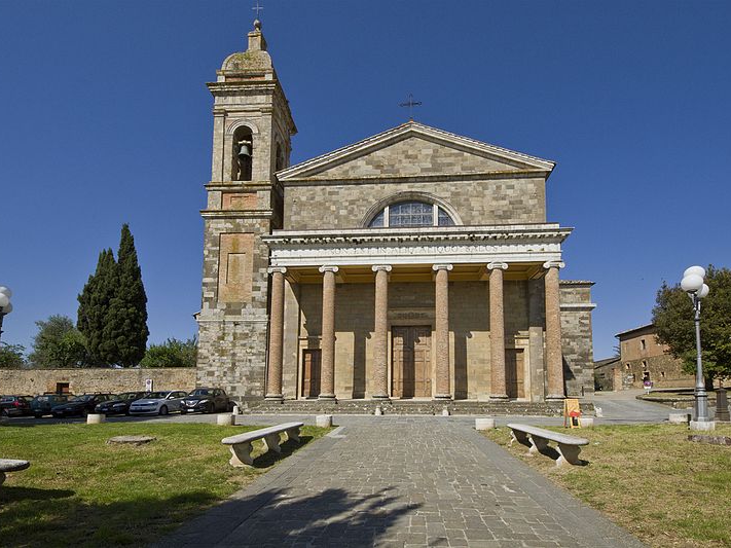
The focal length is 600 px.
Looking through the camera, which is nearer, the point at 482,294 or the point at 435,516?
the point at 435,516

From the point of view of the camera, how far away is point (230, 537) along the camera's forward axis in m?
6.15

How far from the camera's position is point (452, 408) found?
2486 centimetres

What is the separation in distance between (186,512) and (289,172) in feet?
80.4

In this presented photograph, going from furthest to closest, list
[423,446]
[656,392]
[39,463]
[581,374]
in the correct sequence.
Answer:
[656,392] > [581,374] > [423,446] > [39,463]

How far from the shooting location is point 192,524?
6.67 meters

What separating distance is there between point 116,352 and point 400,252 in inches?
1004

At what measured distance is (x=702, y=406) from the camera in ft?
47.2

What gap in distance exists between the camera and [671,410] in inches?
1032

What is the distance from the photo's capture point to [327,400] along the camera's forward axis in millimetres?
25909

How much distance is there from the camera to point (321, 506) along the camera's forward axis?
7419 millimetres

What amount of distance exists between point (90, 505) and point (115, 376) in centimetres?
3266

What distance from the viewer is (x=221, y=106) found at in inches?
1285

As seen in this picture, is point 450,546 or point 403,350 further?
point 403,350

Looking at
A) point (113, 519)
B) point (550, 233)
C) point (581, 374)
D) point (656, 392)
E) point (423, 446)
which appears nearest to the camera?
point (113, 519)

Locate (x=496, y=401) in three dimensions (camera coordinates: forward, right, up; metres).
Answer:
(25.26, 5.52, -5.38)

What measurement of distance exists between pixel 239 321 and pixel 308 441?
1647cm

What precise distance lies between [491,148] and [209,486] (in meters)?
24.1

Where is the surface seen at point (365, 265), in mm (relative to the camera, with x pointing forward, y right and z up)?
(27508, 7, 380)

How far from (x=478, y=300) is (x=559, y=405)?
7.22 metres

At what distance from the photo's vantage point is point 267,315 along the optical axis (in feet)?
98.2

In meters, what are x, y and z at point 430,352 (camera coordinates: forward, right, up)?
(29.77, 3.22, -3.87)

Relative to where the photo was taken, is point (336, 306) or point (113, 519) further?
point (336, 306)
